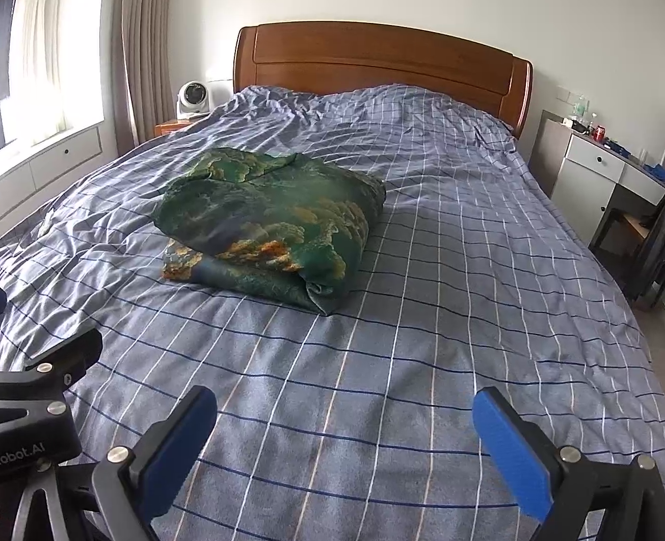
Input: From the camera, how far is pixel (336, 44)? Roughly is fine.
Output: The depth of pixel (336, 44) is 1.47m.
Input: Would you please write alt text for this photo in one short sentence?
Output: A robot's grippers reach toward a folded green patterned cloth on a checked bed.
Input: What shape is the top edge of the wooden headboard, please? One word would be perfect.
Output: Curved
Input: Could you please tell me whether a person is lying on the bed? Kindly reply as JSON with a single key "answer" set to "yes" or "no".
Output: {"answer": "no"}
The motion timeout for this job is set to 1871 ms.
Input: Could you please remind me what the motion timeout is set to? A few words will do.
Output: 1871 ms
